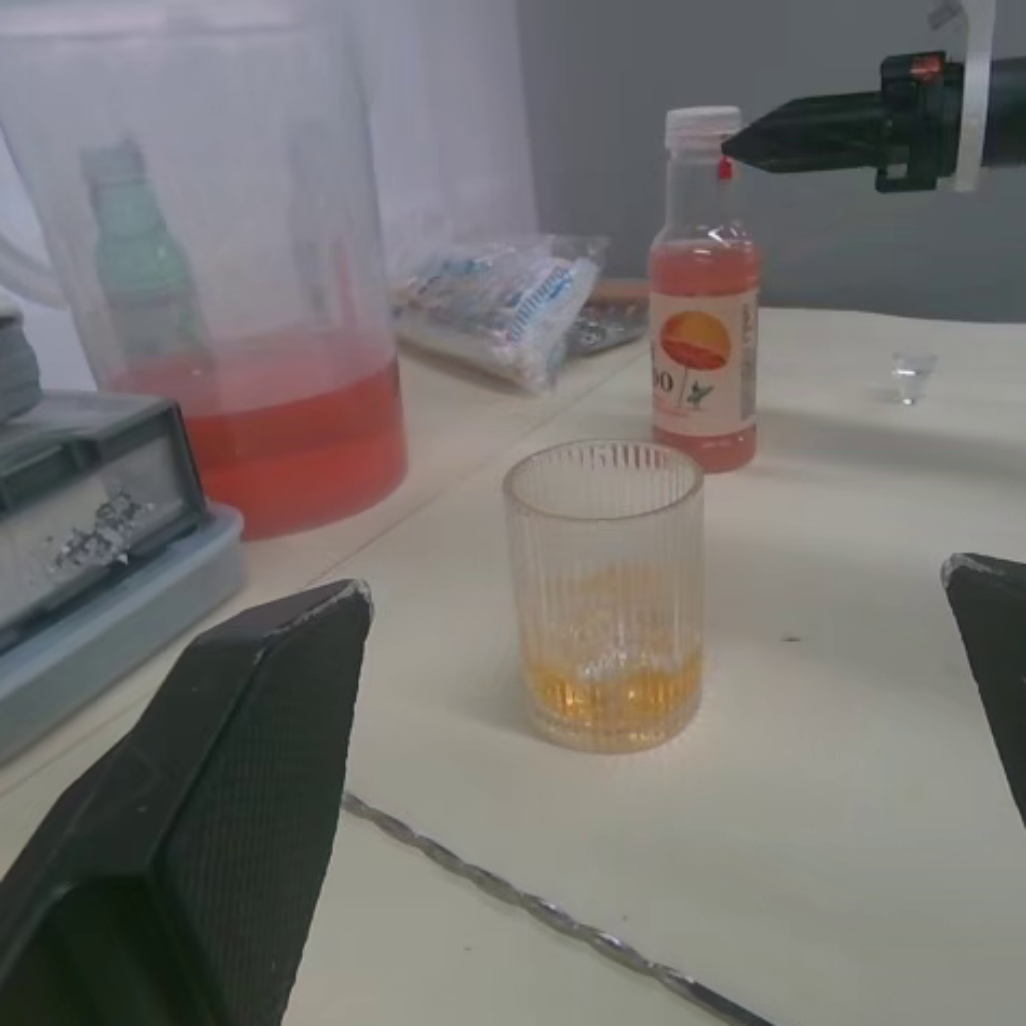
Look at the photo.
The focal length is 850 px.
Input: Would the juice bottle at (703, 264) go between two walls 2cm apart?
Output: No
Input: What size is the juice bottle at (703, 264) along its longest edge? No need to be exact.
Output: Around 19cm
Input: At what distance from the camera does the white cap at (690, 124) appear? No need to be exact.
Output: Around 43cm
